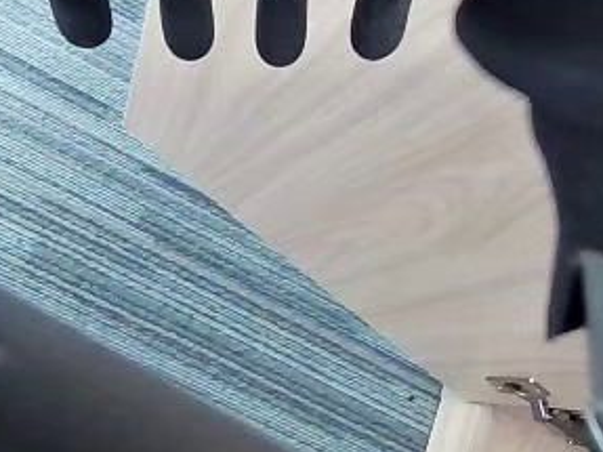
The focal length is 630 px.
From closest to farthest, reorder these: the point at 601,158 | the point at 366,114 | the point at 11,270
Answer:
1. the point at 601,158
2. the point at 366,114
3. the point at 11,270

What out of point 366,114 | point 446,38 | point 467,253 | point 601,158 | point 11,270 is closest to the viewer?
point 601,158

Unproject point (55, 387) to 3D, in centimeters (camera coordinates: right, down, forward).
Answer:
(-2.5, 1.6, 6.5)

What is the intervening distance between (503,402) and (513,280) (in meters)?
0.227

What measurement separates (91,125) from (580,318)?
61.3cm

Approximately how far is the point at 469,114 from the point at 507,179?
4.4 centimetres

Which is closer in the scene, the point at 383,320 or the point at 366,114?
the point at 366,114

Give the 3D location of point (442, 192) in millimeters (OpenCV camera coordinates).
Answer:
(79, -20, 363)

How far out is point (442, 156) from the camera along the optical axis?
0.336m

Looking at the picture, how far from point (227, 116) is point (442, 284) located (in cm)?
19.1

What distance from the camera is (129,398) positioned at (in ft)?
0.223

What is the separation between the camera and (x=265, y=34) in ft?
0.590

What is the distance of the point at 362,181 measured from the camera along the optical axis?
405 millimetres

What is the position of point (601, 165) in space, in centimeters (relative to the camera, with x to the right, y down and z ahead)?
(2.3, -0.5, 5.1)

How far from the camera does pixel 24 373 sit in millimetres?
65

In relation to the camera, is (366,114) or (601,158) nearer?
(601,158)

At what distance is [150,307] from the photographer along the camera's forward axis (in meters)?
0.606

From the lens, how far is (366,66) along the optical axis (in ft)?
1.008

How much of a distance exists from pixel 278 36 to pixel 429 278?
1.022 feet

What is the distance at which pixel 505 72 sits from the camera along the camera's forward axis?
0.179ft

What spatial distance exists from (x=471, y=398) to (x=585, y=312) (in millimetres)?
587

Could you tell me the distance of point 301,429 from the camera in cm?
63.2

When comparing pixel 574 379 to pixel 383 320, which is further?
pixel 383 320
